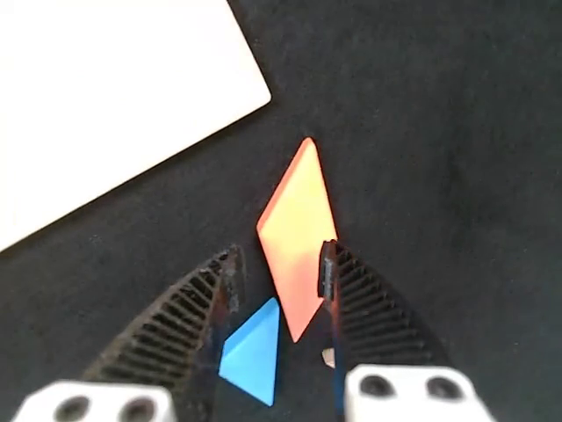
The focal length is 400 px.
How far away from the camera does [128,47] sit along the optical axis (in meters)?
0.116

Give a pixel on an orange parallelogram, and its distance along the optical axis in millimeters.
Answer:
[298,219], 137 millimeters

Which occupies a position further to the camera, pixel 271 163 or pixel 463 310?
pixel 463 310

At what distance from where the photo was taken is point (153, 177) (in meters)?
0.131

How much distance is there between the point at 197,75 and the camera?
12.1 centimetres

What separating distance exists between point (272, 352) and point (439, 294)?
74 mm

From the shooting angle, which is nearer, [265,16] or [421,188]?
[265,16]

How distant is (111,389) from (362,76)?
0.112m

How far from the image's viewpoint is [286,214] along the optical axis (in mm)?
135

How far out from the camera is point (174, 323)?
9.3cm

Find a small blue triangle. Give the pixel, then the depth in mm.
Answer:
[253,350], 150 mm

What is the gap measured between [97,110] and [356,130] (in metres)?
0.083

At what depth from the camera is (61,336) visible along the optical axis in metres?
0.145

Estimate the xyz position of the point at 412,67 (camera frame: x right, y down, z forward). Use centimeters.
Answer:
(4.5, -4.6, 13.3)

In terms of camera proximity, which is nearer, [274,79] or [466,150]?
[274,79]

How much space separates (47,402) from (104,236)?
0.071 m

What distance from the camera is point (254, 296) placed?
15.2 centimetres

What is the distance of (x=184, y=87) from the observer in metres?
0.122

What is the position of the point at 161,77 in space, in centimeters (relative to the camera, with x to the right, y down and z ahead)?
(-3.4, -3.8, 12.0)
